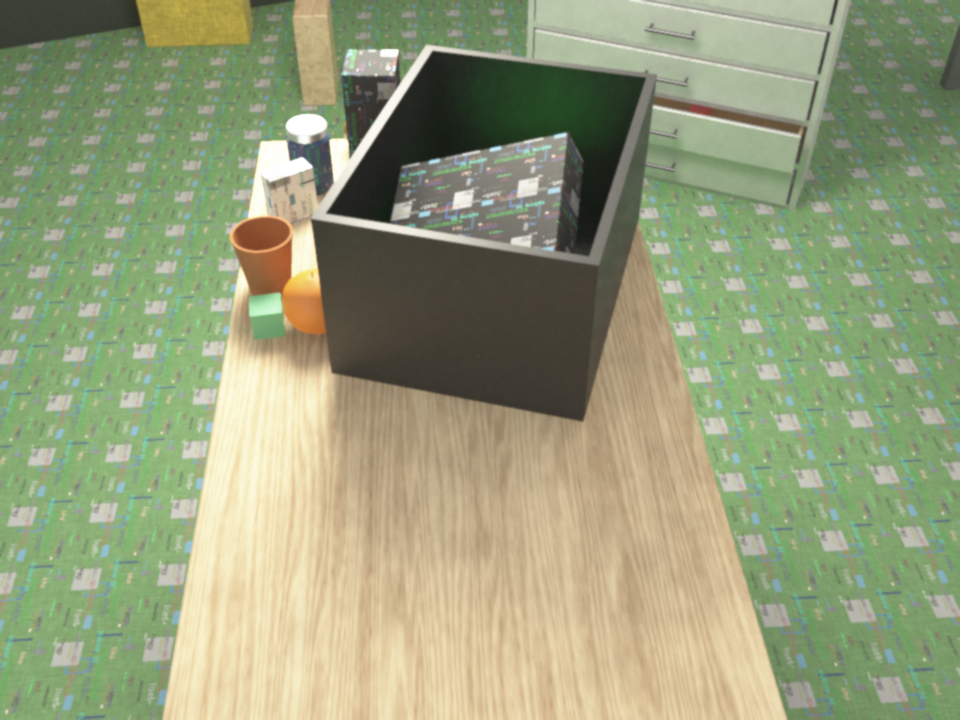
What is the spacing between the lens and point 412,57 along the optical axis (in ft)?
11.162

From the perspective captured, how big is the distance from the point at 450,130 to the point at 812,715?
111.4cm

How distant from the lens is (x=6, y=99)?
3.201m

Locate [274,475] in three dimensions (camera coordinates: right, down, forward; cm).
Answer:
(-21.8, 12.3, 110.8)

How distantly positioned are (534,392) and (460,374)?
0.280 ft

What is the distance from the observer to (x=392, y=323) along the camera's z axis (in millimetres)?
1140

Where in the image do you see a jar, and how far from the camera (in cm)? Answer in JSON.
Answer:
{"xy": [312, 148], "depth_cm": 143.2}

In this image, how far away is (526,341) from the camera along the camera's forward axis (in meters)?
1.106

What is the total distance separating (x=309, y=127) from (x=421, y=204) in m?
0.308

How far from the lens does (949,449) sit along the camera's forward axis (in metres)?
2.148

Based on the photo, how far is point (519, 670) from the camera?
940 millimetres

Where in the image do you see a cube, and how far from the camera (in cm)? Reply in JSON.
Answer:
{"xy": [267, 316], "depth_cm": 124.5}

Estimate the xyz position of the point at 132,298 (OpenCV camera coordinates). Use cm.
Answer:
(-83.4, -14.8, 250.2)

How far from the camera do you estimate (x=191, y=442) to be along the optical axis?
2.161 metres

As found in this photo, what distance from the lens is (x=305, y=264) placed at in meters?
1.374

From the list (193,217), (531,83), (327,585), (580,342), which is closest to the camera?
(327,585)

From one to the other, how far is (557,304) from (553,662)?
1.149ft

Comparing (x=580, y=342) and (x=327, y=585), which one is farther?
(x=580, y=342)

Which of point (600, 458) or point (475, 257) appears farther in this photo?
point (600, 458)
